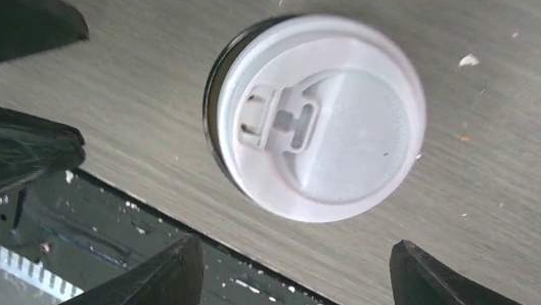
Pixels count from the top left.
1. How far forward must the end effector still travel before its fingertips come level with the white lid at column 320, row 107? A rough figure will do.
About 6 cm
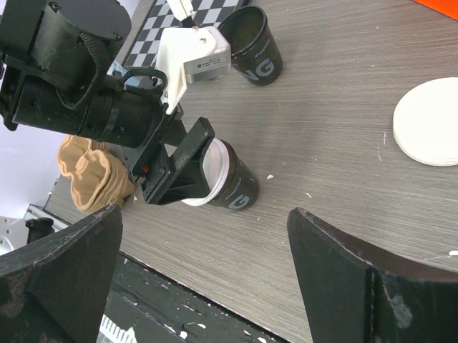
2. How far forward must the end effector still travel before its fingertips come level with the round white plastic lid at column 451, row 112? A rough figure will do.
About 16 cm
